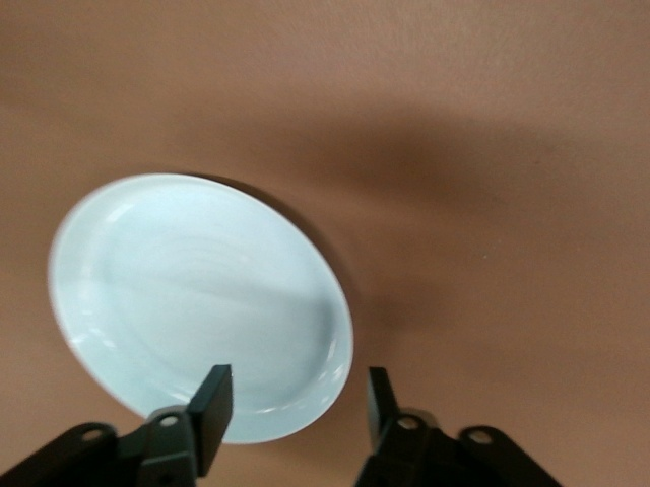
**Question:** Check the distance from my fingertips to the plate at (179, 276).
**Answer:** Roughly 11.7 centimeters.

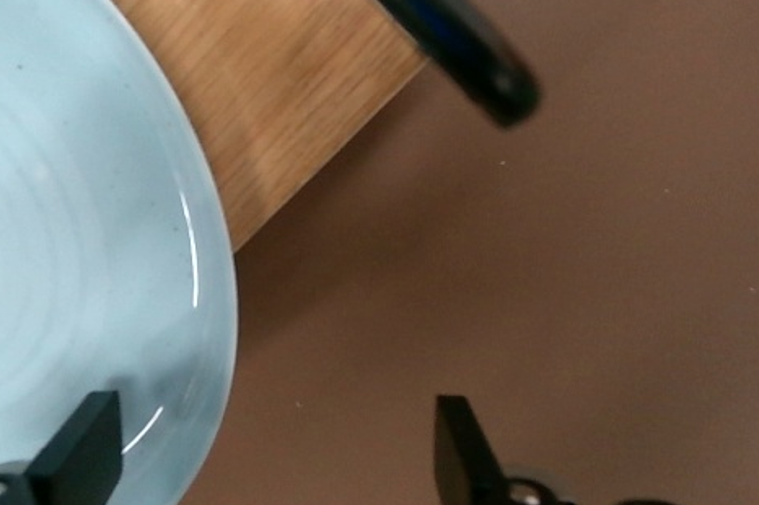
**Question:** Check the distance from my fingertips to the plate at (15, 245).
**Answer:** Roughly 8.0 centimeters.

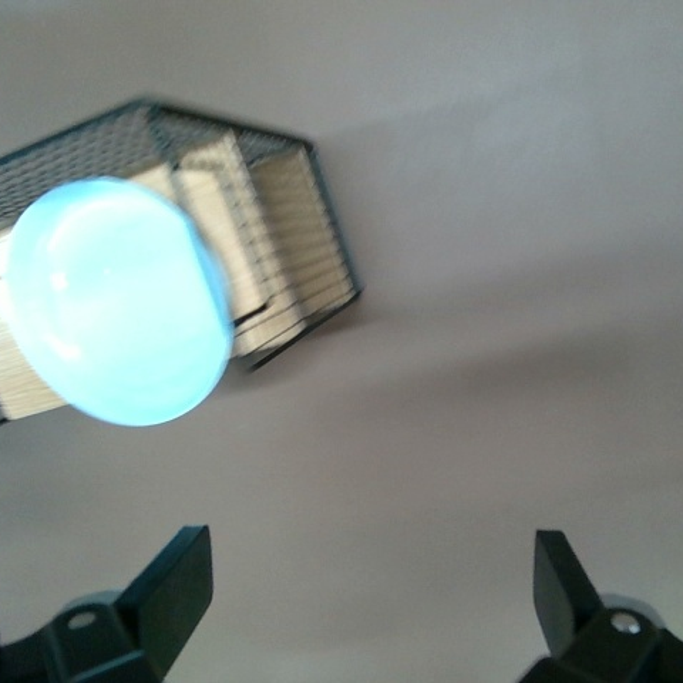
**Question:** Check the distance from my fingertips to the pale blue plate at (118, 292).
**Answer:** Roughly 34.9 centimeters.

